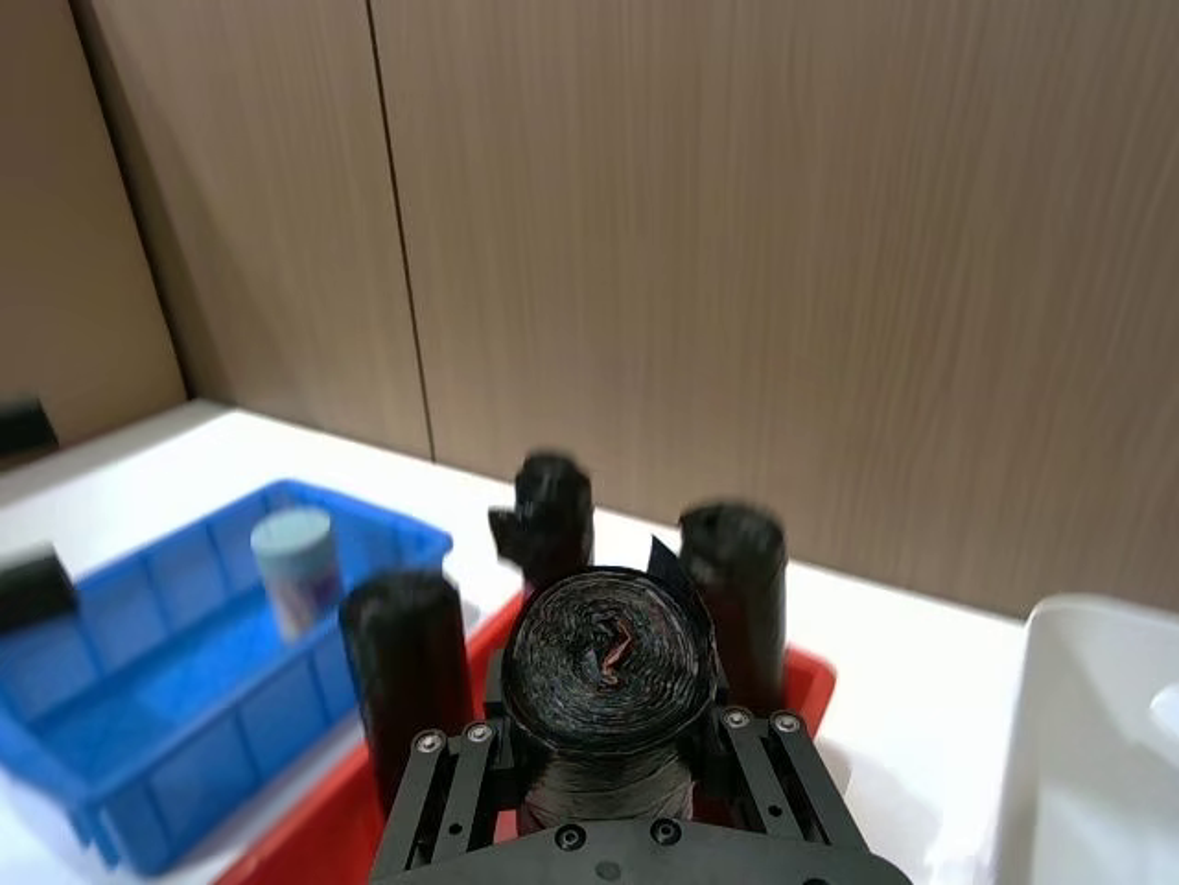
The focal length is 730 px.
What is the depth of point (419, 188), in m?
0.60
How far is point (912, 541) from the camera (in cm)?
50.7
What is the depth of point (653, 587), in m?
0.14
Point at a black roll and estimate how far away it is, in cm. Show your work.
Location: (402, 616)
Edges: (359, 699), (467, 675)
Span in the image = √((467 - 359)² + (699 - 675)²) = 111 px
Physical span ≈ 4.1 cm
Distance = focal length × physical span / span in the image = 730 × 4.1 / 111 = 27.0 cm
